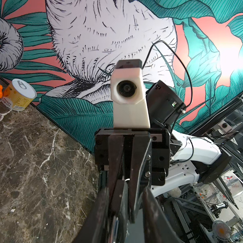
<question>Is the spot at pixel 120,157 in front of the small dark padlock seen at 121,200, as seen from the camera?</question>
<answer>no</answer>
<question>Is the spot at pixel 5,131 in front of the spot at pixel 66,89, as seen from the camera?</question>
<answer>yes</answer>
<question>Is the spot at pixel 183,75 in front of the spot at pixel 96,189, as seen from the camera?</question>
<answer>no</answer>
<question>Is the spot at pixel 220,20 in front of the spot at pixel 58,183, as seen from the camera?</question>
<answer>no</answer>
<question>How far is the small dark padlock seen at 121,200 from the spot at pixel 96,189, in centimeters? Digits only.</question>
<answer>46.4</answer>
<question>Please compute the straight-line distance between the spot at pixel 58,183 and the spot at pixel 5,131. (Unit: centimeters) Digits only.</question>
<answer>19.5</answer>
